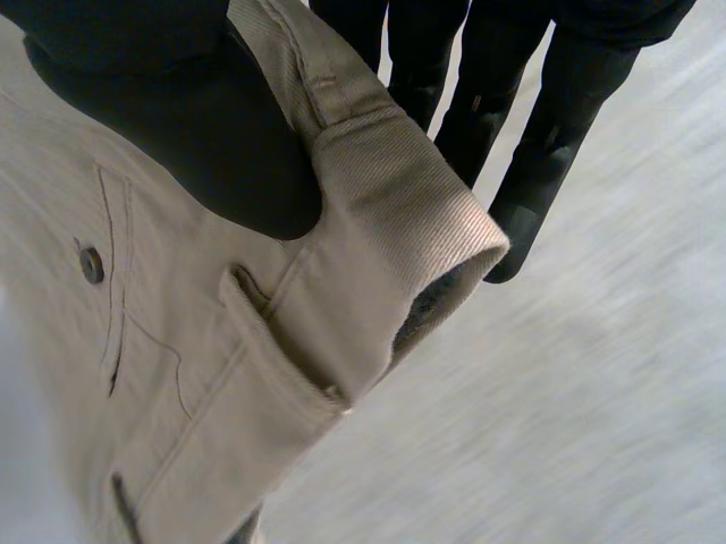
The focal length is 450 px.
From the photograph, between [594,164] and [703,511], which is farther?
[594,164]

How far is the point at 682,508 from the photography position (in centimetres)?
47.2

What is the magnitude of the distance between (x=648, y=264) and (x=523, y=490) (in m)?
0.31

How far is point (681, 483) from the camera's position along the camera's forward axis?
477mm

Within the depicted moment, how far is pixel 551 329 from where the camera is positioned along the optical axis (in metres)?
0.53

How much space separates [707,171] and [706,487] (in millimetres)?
376

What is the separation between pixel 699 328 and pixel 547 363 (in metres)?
0.18

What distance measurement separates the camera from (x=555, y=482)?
0.49 metres

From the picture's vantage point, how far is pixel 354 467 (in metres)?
0.50

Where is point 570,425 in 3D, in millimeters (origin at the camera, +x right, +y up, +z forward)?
(238, -177, 500)

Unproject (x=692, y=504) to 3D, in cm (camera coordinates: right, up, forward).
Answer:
(35.5, -25.2, 47.2)

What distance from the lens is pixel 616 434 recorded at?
494 mm

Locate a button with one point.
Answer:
[92, 264]

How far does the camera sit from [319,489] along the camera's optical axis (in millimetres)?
500

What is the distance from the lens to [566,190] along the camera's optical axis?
0.57 m

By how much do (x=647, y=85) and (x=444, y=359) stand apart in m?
0.46

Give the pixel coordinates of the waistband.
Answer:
[386, 204]

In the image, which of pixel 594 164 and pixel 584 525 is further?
pixel 594 164
